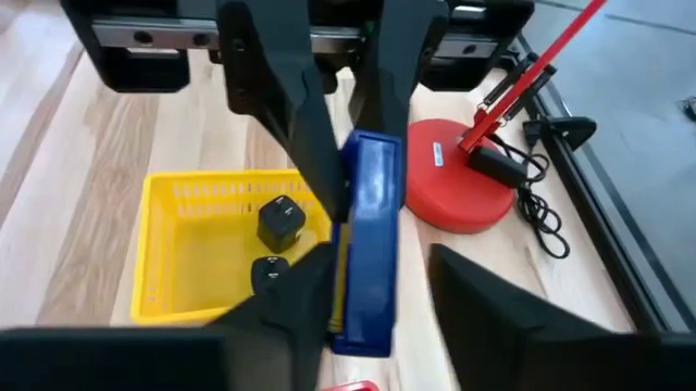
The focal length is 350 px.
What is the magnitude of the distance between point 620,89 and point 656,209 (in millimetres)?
1072

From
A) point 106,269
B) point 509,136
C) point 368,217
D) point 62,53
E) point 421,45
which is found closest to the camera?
point 368,217

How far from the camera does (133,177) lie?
1.047 feet

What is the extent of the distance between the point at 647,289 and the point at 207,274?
448mm

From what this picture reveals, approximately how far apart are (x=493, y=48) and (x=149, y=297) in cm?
25.0

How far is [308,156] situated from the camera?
0.116 metres

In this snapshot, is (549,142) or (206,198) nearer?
(206,198)

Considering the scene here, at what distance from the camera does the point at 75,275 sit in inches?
10.47

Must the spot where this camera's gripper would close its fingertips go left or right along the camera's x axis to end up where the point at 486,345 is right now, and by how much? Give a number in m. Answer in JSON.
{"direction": "right", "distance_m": 0.017}

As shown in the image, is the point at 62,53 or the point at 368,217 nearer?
the point at 368,217

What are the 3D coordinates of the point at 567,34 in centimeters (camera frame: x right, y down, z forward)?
(21.5, -16.1, 34.3)

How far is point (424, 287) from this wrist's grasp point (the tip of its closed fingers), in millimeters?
242

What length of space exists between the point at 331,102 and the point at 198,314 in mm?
295

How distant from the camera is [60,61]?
1.209ft

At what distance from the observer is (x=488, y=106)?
35.1cm

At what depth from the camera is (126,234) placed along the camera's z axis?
0.292 metres

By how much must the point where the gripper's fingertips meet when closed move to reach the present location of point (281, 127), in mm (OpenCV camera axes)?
(-35, -45, 22)

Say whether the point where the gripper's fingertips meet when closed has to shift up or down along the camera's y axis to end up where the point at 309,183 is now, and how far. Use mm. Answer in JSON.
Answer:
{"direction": "up", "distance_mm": 24}

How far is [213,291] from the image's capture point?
283mm

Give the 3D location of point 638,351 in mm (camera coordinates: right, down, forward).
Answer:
(32, 17, 38)

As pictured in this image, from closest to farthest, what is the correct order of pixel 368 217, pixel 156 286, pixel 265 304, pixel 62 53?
pixel 265 304 < pixel 368 217 < pixel 156 286 < pixel 62 53

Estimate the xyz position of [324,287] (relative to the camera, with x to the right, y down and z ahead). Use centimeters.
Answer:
(-0.6, 2.2, 8.6)

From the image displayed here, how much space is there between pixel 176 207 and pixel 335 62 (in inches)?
7.85

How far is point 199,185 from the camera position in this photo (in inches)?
11.05

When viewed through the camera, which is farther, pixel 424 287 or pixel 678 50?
pixel 678 50

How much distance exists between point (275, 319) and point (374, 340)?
0.124 ft

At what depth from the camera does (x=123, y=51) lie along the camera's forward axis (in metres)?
0.142
